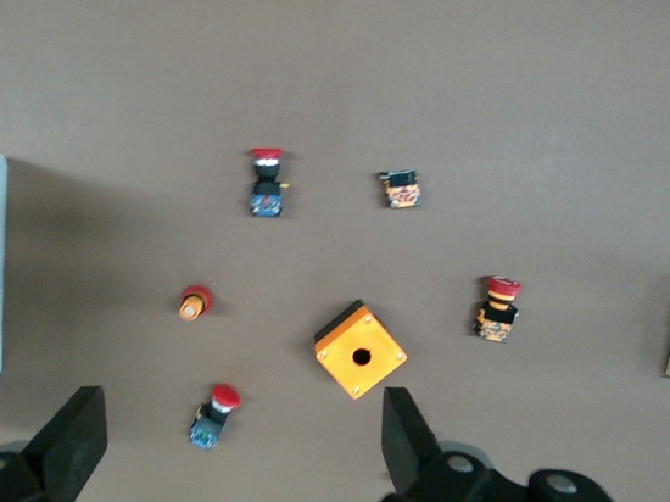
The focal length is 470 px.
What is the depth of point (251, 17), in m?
0.537
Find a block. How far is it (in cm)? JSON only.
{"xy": [357, 349], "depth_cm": 53.1}
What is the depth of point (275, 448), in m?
0.618
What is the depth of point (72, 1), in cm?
53.6
